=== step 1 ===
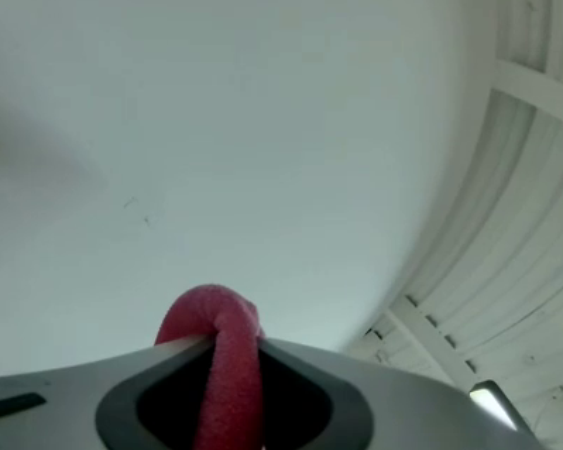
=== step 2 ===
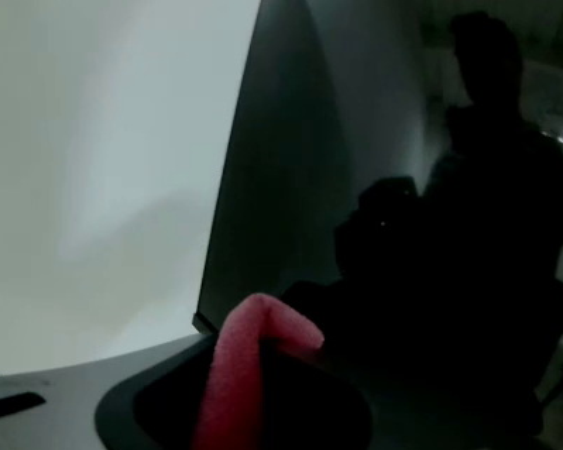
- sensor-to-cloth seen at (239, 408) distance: 7.0cm
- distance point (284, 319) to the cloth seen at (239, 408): 4.9cm
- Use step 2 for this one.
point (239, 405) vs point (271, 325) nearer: point (239, 405)
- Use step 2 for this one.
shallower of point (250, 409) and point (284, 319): point (250, 409)
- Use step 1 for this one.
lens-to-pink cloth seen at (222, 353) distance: 8.2cm
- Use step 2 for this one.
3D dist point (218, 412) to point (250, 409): 1.4cm
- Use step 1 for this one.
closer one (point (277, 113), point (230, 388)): point (230, 388)
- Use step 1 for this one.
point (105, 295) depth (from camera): 18.7cm
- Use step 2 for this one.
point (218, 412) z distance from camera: 6.6cm
